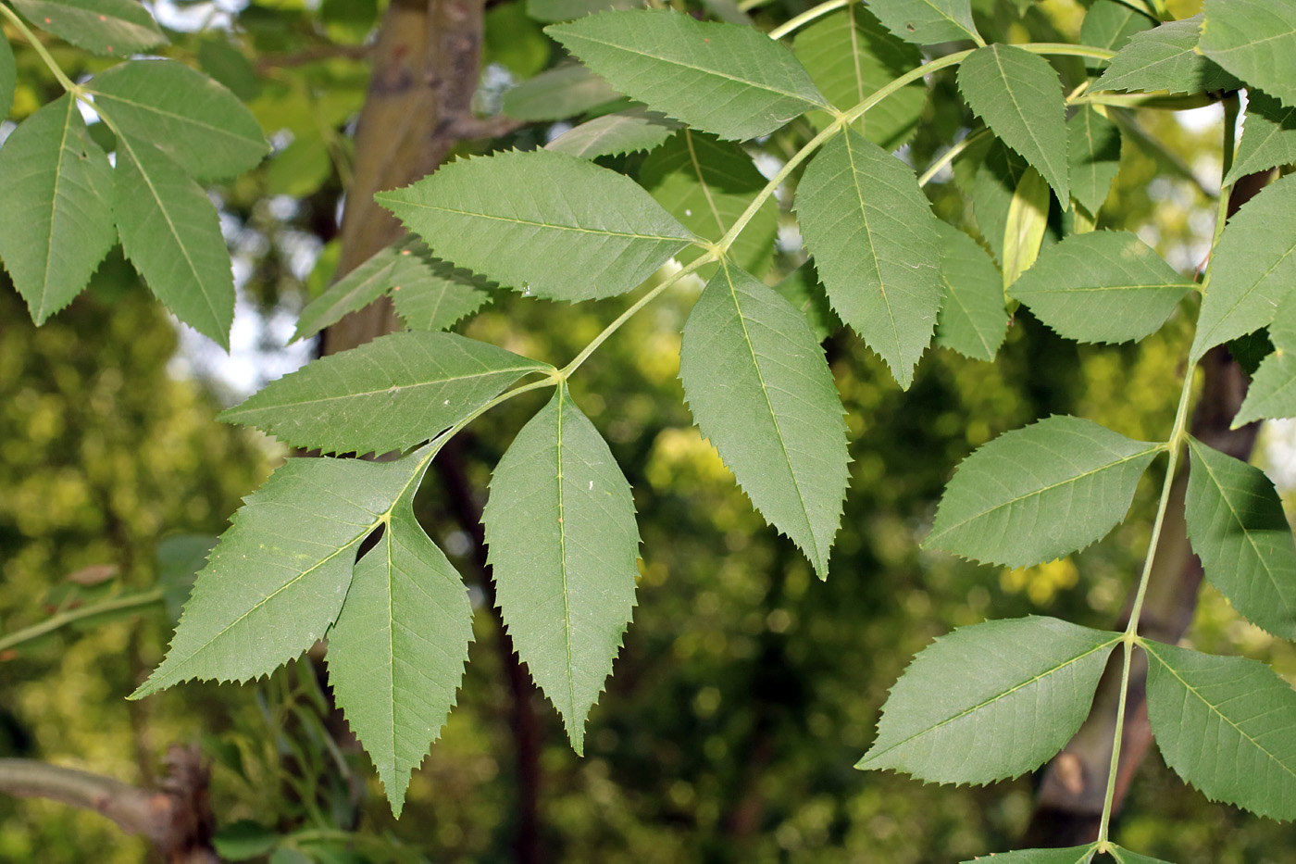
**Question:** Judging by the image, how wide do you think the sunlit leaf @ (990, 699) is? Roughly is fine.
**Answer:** 1 in

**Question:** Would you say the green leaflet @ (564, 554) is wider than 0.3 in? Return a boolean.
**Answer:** true

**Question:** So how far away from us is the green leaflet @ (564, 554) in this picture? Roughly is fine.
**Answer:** 7 in

